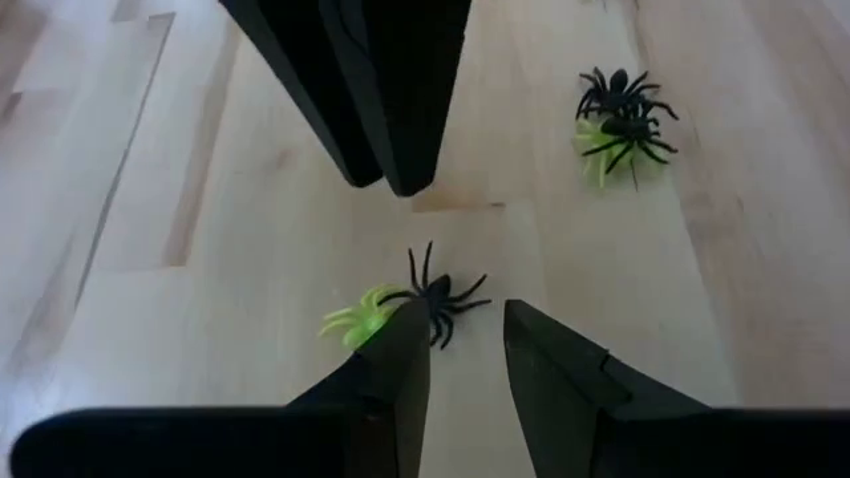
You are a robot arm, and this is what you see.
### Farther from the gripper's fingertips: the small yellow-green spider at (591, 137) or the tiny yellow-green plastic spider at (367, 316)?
the small yellow-green spider

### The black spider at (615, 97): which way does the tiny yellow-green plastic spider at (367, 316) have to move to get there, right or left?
right

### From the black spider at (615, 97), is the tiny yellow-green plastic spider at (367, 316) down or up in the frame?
down

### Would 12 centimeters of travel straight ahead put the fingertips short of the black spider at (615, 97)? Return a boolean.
false

